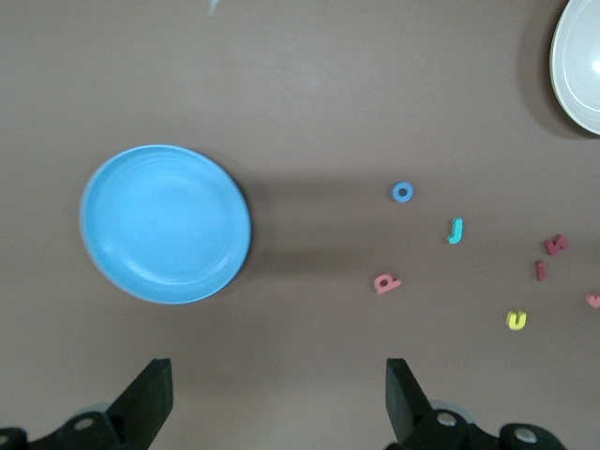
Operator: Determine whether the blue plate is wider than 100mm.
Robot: yes
